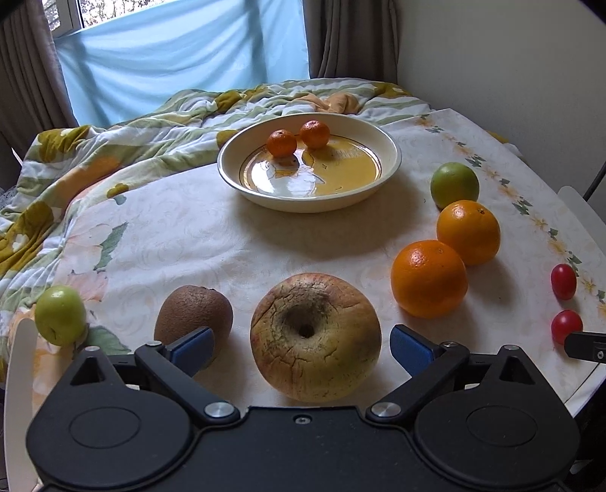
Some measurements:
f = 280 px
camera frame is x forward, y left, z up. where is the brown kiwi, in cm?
(16.2, 6.7, -3.1)
